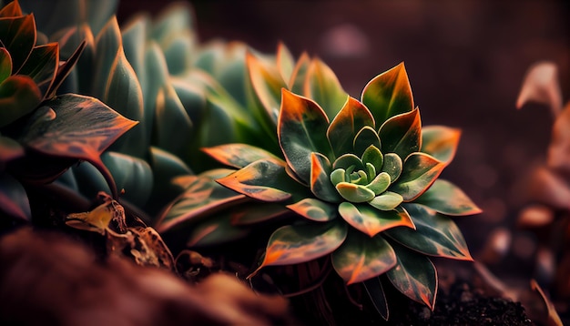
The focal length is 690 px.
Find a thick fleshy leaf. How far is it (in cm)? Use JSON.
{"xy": [301, 132], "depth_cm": 28.6}
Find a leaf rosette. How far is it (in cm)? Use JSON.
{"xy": [358, 187], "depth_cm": 27.0}
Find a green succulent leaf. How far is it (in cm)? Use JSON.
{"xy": [303, 242], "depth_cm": 26.8}
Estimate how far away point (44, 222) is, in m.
0.277
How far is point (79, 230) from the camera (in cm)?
27.2
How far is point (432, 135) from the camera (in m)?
0.312
